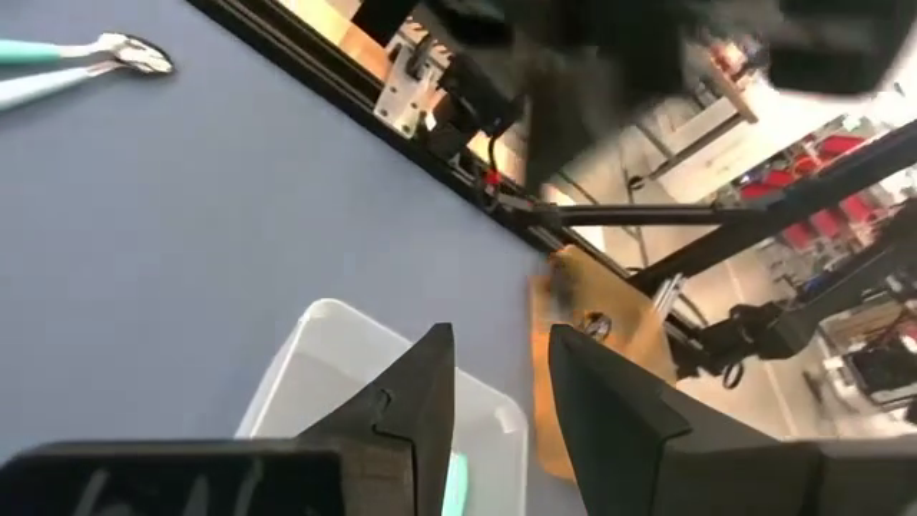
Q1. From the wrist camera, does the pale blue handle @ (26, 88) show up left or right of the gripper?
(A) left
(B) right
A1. (A)

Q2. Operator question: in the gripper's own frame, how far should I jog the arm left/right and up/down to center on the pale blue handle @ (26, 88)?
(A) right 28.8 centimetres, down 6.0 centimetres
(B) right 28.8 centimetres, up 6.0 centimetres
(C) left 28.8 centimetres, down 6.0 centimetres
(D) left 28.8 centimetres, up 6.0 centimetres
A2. (D)

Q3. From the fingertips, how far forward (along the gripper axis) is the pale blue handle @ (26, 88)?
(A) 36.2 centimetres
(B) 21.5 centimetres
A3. (B)

